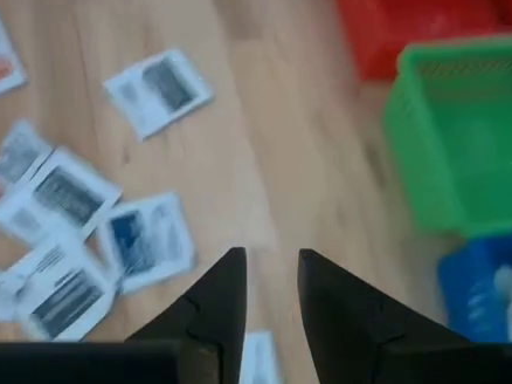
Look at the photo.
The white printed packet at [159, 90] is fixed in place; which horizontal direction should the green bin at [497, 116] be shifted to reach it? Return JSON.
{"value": "left"}
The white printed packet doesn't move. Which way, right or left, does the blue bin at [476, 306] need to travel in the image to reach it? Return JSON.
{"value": "left"}
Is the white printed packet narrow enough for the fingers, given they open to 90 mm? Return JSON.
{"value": true}
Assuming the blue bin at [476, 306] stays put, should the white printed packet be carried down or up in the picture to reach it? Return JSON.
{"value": "down"}
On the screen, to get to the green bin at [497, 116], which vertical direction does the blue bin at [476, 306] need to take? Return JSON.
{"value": "up"}
